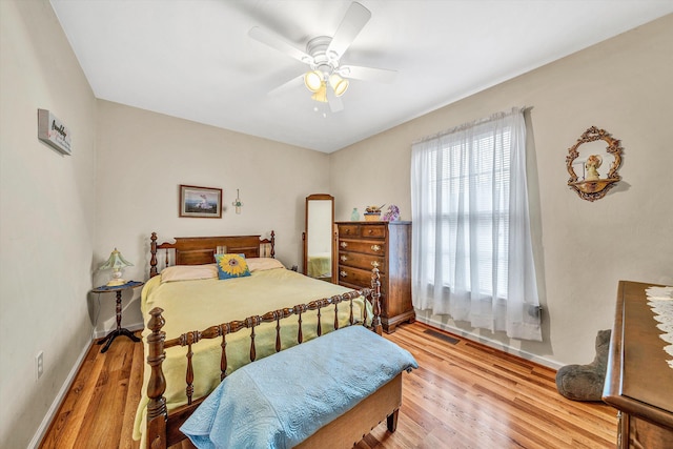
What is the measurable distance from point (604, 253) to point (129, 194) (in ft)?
15.7

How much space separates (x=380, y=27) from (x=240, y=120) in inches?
90.2

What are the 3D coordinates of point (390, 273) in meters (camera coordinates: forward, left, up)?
(3.02, -0.66, -0.60)

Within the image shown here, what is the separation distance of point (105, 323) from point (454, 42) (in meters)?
4.52

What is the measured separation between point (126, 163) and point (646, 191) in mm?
4945

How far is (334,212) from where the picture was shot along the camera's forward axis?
4.62 m

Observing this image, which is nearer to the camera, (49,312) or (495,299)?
(49,312)

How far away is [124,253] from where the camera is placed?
118 inches

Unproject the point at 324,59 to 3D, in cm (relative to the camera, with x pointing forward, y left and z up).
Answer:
(189, 9, 127)

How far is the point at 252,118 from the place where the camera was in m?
3.32

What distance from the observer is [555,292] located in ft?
7.07

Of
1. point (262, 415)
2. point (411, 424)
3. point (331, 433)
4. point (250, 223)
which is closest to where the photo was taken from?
point (262, 415)

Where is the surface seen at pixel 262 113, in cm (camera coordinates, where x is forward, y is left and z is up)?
(316, 95, 143)

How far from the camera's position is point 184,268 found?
300 cm

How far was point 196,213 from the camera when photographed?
345cm

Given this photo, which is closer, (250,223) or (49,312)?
(49,312)

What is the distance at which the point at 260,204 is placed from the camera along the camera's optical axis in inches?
159

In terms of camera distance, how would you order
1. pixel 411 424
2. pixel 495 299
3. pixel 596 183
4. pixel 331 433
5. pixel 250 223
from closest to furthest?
pixel 331 433 → pixel 411 424 → pixel 596 183 → pixel 495 299 → pixel 250 223

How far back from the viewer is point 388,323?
9.70 feet

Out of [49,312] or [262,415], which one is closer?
[262,415]

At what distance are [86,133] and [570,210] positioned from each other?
4.56 meters

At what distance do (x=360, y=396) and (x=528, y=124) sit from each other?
2673 millimetres

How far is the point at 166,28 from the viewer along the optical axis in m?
1.82
